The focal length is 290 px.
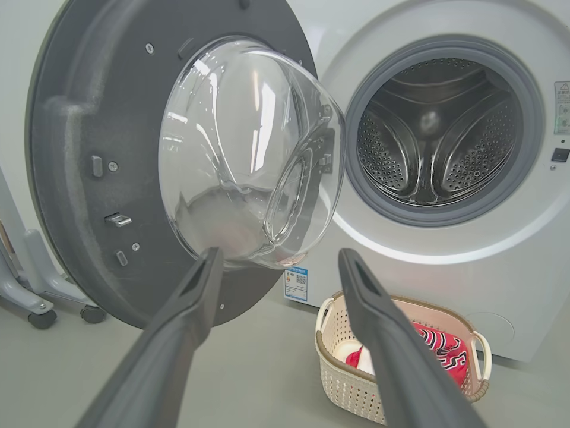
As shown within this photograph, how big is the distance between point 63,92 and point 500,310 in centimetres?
79.9

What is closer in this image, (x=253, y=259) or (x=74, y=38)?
(x=74, y=38)

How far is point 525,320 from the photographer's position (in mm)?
585

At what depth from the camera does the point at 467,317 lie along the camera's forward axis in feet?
2.093

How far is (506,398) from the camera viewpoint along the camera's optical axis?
58.1 cm

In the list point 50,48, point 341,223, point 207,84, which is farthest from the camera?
point 341,223

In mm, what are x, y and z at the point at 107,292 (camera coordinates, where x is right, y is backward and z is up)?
(-159, -255, -71)

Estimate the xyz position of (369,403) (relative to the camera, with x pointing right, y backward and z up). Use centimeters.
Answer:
(14.8, -48.8, -33.2)

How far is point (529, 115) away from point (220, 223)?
513 millimetres

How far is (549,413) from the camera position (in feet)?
1.849

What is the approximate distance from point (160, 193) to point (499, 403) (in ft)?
2.504

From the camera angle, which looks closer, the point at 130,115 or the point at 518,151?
the point at 130,115

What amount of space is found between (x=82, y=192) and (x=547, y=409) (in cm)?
90.9

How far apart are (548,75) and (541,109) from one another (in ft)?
0.164

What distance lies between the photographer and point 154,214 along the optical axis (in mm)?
275

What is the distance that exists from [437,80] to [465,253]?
0.467 metres

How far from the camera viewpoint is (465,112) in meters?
0.766

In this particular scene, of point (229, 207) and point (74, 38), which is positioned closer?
point (74, 38)

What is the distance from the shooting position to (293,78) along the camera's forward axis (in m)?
0.373

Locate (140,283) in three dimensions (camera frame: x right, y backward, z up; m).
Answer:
(-0.139, -0.276, -0.067)

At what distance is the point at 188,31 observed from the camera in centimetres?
26.7

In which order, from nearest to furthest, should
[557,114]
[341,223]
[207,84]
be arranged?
[207,84] < [557,114] < [341,223]

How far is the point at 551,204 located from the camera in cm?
48.5
